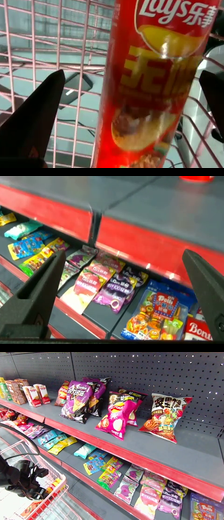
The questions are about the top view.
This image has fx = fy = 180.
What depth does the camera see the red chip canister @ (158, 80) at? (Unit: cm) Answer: about 10.2 centimetres
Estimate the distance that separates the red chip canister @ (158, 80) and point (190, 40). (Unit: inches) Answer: about 1.1 inches
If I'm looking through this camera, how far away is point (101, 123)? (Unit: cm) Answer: about 13.8 centimetres
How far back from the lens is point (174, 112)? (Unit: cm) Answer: about 11.6 centimetres
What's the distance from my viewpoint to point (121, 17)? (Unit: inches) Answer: about 4.0 inches
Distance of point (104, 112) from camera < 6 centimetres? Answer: nope
